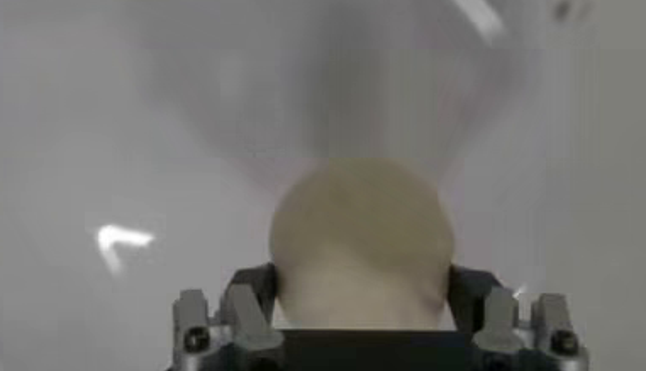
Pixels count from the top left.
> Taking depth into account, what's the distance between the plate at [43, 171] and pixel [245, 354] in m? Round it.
0.17
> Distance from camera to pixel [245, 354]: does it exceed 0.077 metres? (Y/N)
Y.
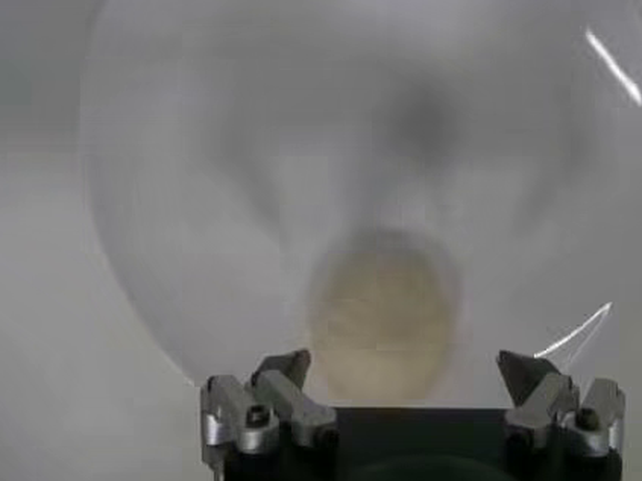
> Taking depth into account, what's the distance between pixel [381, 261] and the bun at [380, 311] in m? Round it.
0.03
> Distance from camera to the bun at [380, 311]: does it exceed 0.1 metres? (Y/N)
Y.
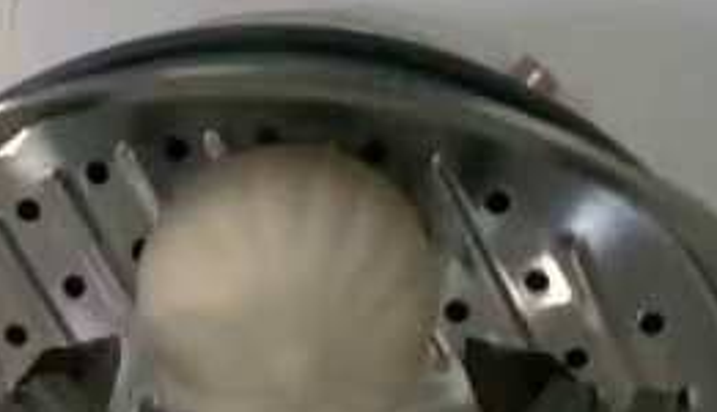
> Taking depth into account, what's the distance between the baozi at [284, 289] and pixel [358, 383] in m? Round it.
0.03
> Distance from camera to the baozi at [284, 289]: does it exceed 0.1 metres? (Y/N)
Y.
